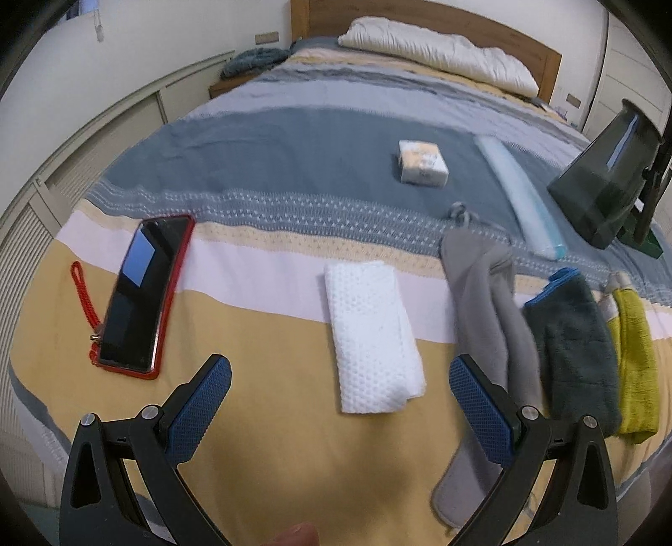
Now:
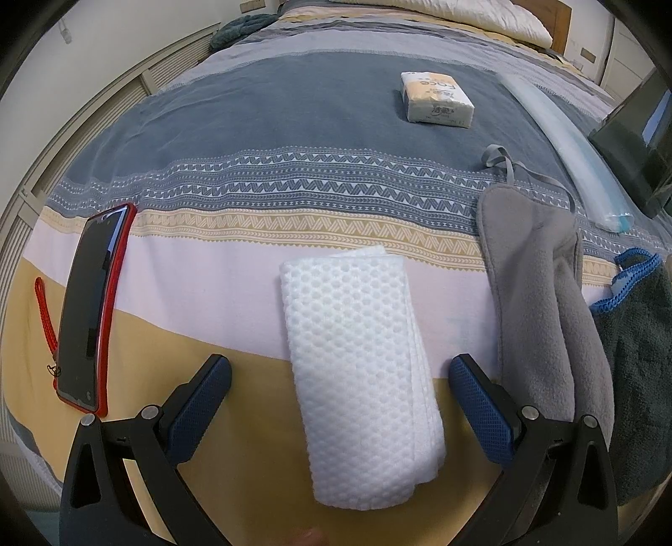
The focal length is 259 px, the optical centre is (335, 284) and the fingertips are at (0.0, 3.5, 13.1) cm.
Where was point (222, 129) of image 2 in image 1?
[265, 170]
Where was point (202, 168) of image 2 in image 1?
[255, 199]
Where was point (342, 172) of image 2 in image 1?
[358, 217]
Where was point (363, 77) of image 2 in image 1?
[369, 139]
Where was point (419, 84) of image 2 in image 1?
[411, 154]
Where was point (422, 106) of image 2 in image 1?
[412, 172]
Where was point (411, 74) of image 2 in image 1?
[406, 143]
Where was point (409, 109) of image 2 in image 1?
[402, 173]
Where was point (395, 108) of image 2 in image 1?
[392, 170]
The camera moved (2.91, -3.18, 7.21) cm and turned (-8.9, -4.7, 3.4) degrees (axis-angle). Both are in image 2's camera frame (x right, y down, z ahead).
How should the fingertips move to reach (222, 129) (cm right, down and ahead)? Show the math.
Match in image 1: (265, 170)
Lens distortion: too large to triangulate
Estimated depth ≈ 17.8 cm
Right of the camera ≈ -9.7 cm
Down from the camera ≈ -13.2 cm
From the fingertips = (right, down, depth) - fingertips = (-9.7, -13.2, 17.8) - (0.0, 3.5, 13.1) = (-9.7, -16.7, 4.7) cm
Would the fingertips close on that exact spot? no
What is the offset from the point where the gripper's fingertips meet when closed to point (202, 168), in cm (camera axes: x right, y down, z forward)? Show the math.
Match in image 1: (255, 199)
Lens distortion: too large to triangulate
Estimated depth ≈ 15.4 cm
Right of the camera ≈ -9.5 cm
Down from the camera ≈ -8.3 cm
From the fingertips = (right, down, depth) - fingertips = (-9.5, -8.3, 15.4) - (0.0, 3.5, 13.1) = (-9.5, -11.8, 2.3) cm
Would the fingertips close on that exact spot? no
